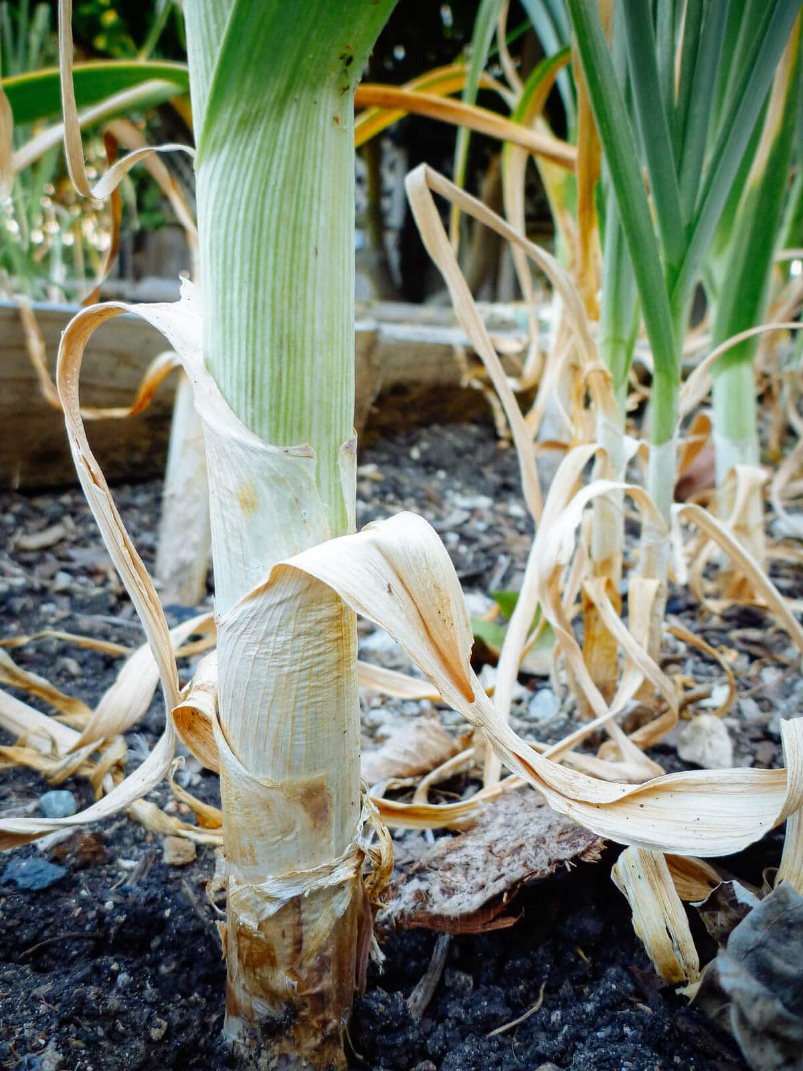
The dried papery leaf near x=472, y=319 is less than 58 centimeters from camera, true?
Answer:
yes
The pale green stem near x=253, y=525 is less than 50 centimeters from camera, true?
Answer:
yes
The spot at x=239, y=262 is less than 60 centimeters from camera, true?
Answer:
yes
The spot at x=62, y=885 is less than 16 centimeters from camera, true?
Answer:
no
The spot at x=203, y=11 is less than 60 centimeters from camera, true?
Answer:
yes
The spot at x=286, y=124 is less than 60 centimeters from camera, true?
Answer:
yes
